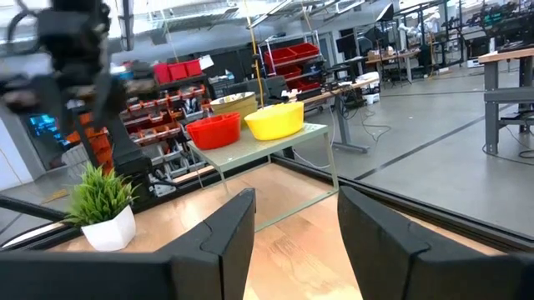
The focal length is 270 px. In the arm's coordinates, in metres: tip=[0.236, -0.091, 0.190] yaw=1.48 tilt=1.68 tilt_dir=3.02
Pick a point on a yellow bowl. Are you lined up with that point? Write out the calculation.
Yellow bowl: pixel (275, 122)
Going straight down, the gripper lands: below the picture
Gap right in the picture ~ -0.005 m
Gap up in the picture ~ 0.386 m
Picture right, in the arm's axes = (cos(yaw), sin(yaw)) = (cos(1.48), sin(1.48)) = (0.091, 0.996)
Picture up, in the arm's axes = (-sin(yaw), cos(yaw)) = (-0.996, 0.091)
Move = gap right * picture right + gap up * picture up = -0.005 * (0.091, 0.996) + 0.386 * (-0.996, 0.091) = (-0.385, 0.030) m
Goal = tip + move = (0.236, -0.091) + (-0.385, 0.030) = (-0.149, -0.061) m
Length of the move = sqrt((-0.385)**2 + 0.030**2) = 0.386 m
Lined up (within 0.02 m)? 0.386 >= 0.02, so no
